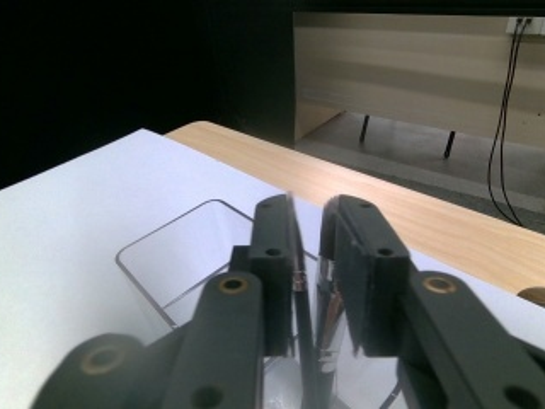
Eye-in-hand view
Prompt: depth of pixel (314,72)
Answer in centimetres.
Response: Around 160.1 cm.

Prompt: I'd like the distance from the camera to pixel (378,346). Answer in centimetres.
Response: 7.7 cm from the camera.

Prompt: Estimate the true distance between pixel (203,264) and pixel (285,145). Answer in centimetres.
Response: It comes to 121.1 cm.

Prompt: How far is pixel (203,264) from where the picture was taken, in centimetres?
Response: 20.8 cm.

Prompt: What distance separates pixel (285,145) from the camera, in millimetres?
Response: It's 1389 mm away.

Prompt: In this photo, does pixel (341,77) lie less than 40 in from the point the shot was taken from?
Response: nope

